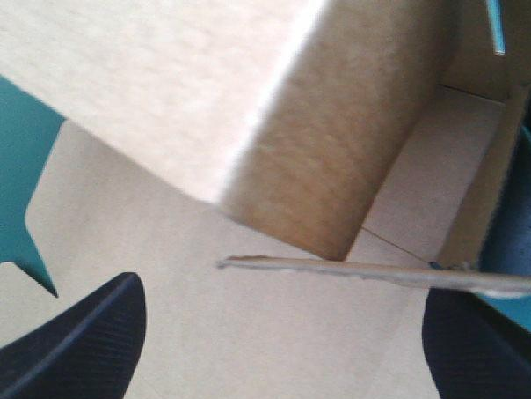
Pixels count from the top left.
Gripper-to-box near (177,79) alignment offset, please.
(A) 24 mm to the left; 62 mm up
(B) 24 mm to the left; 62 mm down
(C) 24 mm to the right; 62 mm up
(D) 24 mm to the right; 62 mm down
(A)
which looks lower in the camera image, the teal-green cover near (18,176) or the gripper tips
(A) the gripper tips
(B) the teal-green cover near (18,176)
(A)
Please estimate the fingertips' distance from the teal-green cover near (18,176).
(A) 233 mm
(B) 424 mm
(B)
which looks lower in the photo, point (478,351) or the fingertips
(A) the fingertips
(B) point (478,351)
(B)
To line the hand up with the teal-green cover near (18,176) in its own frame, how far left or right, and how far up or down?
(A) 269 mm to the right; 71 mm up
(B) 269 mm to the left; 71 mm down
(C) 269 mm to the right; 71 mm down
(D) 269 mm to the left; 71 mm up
(B)
